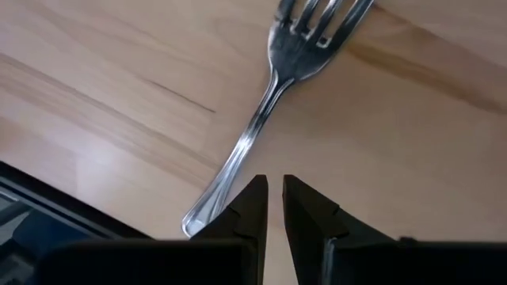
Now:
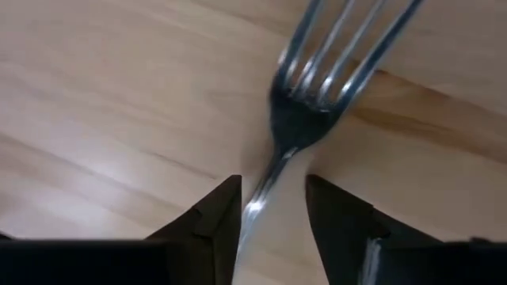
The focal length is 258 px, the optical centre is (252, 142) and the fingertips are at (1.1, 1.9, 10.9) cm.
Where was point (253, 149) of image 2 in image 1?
[251, 82]
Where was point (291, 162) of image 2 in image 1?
[285, 97]
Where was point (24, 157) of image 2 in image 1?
[26, 81]
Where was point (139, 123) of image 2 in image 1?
[143, 50]
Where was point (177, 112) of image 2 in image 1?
[182, 41]
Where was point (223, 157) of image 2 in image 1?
[221, 90]
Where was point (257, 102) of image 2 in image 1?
[259, 34]
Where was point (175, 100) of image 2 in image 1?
[181, 28]
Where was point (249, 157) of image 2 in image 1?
[246, 91]
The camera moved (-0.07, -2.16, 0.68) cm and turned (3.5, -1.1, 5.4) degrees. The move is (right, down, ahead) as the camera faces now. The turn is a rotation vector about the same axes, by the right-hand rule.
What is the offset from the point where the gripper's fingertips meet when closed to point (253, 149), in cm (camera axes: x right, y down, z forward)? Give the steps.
Match in image 1: (251, 82)
Lens distortion: small
With the camera's turn undone = (251, 82) rotated by (-3.5, 1.1, -5.4) degrees = (251, 99)
Disparity in y = 99 - 149 = -50 px
Pixels from centre = 99 - 142 = -43 px
Depth = (focal length * move down - pixels from centre * move ahead) / disparity = (258 * (-2.16) - (-43) * 0.68) / (-50) = (-557.28 - (-29.24)) / (-50) = -528.04 / (-50) = 10.6 cm
Right of the camera = (x - centre x) * depth / focal length = (253 - 252) * 10.6 / 258 = 0.0 cm
Down from the camera = (y - centre y) * depth / focal length = (149 - 142) * 10.6 / 258 = 0.3 cm
From the fingertips = (right, down, depth) - fingertips = (0.0, 0.3, 10.6) - (1.1, 1.9, 10.9) = (-1.1, -1.6, -0.3) cm
If I closed now, would that point be between the fingertips? maybe
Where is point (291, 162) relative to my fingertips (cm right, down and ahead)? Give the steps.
Match in image 1: (285, 97)
Lens distortion: small
With the camera's turn undone = (285, 97) rotated by (-3.5, 1.1, -5.4) degrees = (286, 110)
Disparity in y = 110 - 162 = -52 px
Pixels from centre = 110 - 142 = -32 px
Depth = (focal length * move down - pixels from centre * move ahead) / disparity = (258 * (-2.16) - (-32) * 0.68) / (-52) = (-557.28 - (-21.76)) / (-52) = -535.52 / (-52) = 10.3 cm
Right of the camera = (x - centre x) * depth / focal length = (291 - 252) * 10.3 / 258 = 1.6 cm
Down from the camera = (y - centre y) * depth / focal length = (162 - 142) * 10.3 / 258 = 0.8 cm
From the fingertips = (right, down, depth) - fingertips = (1.6, 0.8, 10.3) - (1.1, 1.9, 10.9) = (0.5, -1.1, -0.6) cm
If I closed now, would that point be between the fingertips? maybe
